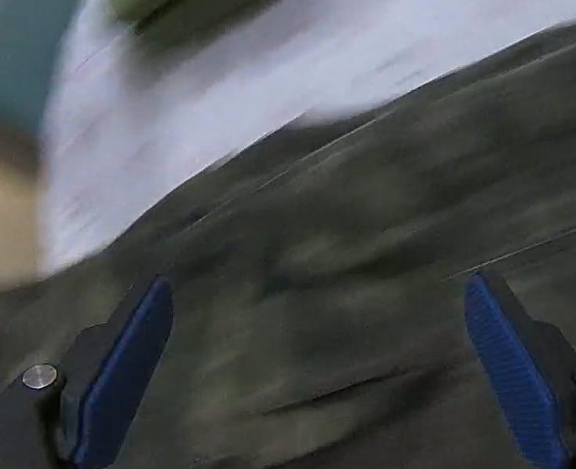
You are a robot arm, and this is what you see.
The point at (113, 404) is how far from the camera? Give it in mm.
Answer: Approximately 80 mm.
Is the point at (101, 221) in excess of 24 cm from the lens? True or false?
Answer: True.
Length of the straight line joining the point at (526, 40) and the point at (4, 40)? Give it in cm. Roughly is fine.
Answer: 64 cm
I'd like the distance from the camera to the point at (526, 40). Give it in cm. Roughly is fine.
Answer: I'd estimate 25 cm.
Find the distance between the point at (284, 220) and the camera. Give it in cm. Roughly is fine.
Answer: That's 30 cm.
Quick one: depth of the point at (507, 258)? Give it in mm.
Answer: Close to 220 mm.
